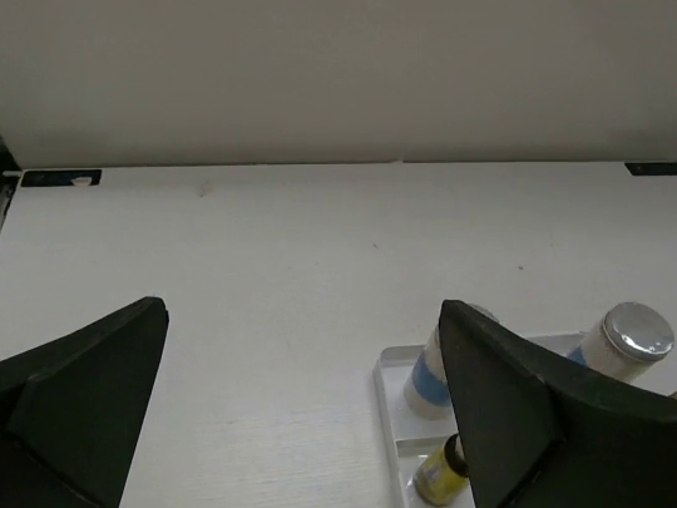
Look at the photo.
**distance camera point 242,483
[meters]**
0.48 metres

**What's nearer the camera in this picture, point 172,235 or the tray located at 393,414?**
the tray located at 393,414

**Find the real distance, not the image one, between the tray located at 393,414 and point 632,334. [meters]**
0.25 metres

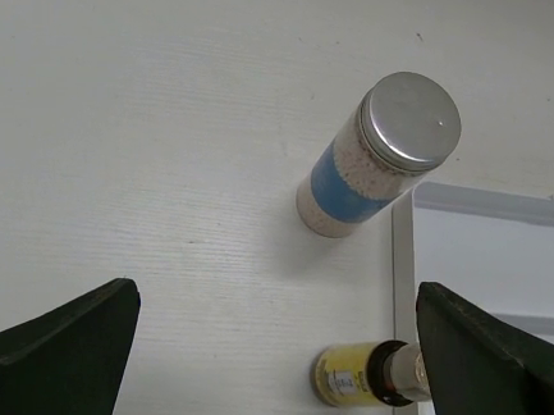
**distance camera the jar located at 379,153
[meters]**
0.28 metres

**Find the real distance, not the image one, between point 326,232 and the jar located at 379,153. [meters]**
0.13 metres

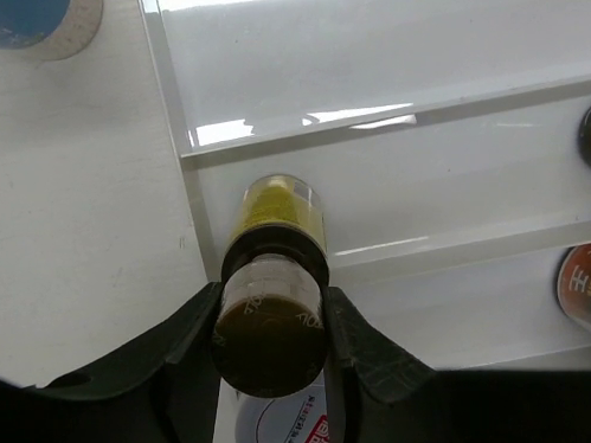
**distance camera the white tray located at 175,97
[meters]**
0.24 metres

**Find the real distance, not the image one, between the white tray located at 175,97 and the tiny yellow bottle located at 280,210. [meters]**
0.11 metres

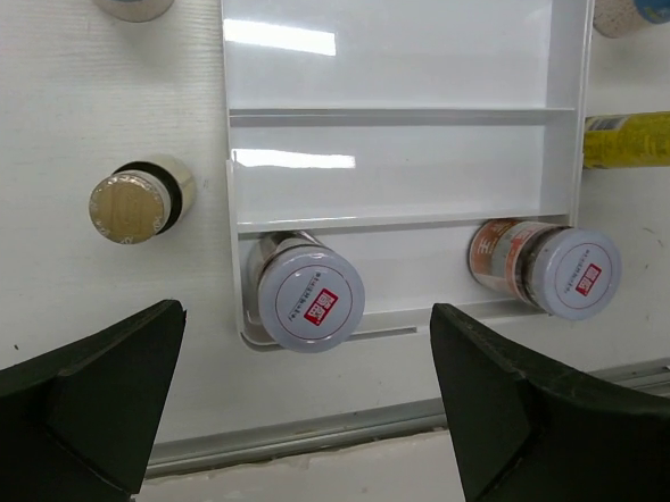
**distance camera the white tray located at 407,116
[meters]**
0.35 metres

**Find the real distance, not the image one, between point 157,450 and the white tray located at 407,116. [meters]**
0.33 metres

